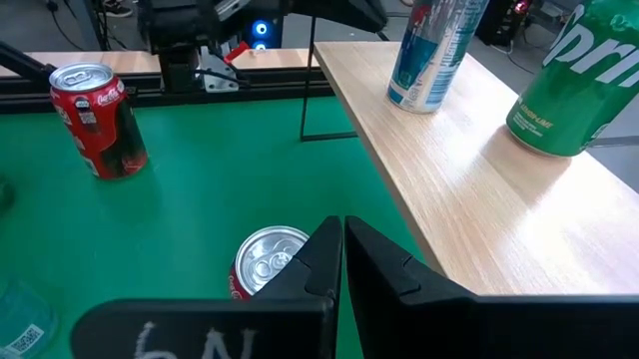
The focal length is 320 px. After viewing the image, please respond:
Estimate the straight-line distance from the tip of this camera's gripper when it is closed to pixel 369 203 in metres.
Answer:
0.301

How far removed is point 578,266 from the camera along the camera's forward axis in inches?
7.80

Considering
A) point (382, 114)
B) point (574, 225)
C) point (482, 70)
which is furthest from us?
point (482, 70)

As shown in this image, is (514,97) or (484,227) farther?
(514,97)

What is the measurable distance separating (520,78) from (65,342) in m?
3.143

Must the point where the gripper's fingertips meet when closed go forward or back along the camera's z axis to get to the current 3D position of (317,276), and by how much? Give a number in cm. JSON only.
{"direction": "back", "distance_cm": 4.4}

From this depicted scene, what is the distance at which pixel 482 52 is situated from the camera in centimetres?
289.8

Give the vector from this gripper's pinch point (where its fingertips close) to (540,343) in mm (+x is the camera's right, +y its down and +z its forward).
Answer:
(15, 1, -72)

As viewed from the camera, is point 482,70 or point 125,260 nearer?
point 125,260

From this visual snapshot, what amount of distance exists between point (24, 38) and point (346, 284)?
285.6 cm

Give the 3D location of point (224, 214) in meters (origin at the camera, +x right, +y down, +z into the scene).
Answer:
(-0.107, 0.043, 0.371)

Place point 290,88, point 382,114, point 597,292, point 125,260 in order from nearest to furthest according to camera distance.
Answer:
point 597,292, point 382,114, point 125,260, point 290,88

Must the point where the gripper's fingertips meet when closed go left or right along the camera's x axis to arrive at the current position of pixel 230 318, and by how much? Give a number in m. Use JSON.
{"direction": "left", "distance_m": 0.020}

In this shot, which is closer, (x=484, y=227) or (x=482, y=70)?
(x=484, y=227)

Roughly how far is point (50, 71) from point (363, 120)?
0.436 metres

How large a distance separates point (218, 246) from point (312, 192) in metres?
0.130

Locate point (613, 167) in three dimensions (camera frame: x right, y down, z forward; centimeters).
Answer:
(175.5, -5.9, 190.3)

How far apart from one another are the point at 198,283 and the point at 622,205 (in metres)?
0.360

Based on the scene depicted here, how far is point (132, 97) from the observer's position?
0.481 meters

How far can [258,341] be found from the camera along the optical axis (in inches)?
1.46

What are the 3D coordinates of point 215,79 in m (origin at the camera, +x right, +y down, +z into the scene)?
(-0.164, -0.157, 0.519)

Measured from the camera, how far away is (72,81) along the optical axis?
12.34 inches

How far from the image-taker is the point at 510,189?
0.789 feet

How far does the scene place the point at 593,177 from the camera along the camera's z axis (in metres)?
0.262

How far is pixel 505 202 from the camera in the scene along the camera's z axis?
0.757 ft

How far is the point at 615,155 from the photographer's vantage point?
1998 mm

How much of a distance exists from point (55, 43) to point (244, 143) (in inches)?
97.47
